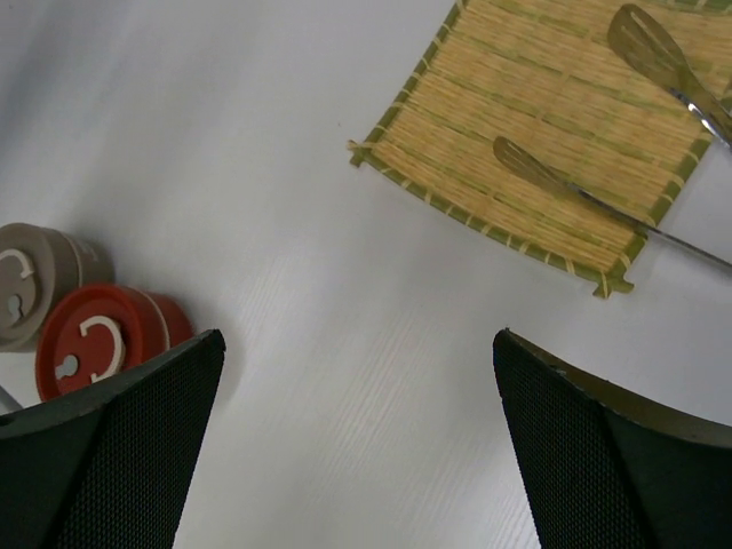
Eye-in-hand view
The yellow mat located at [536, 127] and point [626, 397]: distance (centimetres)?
28.0

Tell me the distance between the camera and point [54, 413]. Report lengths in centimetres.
8.0

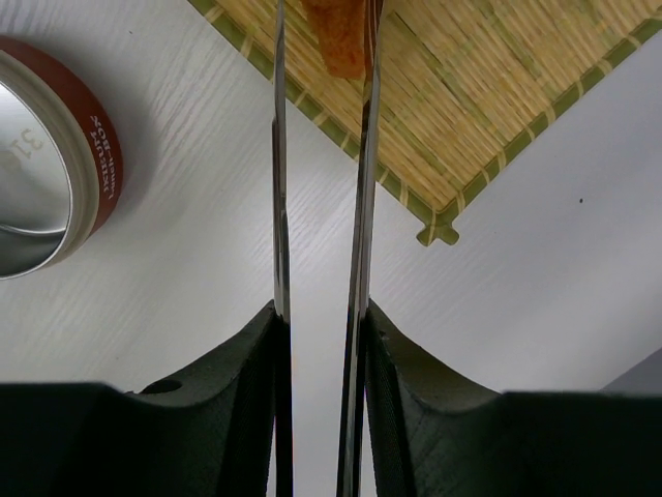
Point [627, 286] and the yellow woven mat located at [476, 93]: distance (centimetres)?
18.1

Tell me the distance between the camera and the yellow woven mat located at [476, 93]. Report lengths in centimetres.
21.5

